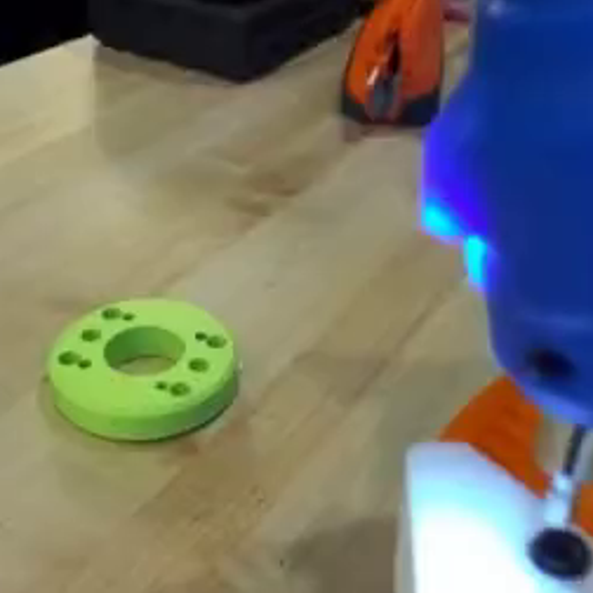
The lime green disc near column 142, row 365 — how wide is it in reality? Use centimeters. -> 8.6
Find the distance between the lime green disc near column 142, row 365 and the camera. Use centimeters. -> 43.0
